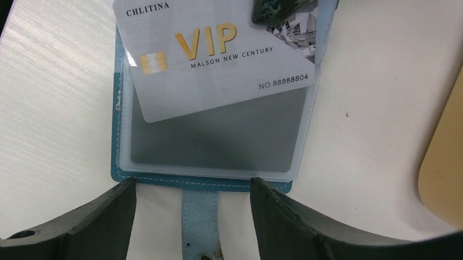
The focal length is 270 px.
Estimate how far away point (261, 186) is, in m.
0.127
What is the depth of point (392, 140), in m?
0.166
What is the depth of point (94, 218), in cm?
8.8
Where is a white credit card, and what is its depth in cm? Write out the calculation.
Location: (210, 61)
Opposite edges: (128, 61), (313, 61)
Size in pixels = 313 − 128 = 185 px
Physical size ≈ 8.8 cm
Depth = focal length × physical size / size in pixels = 270 × 8.8 / 185 = 12.8 cm
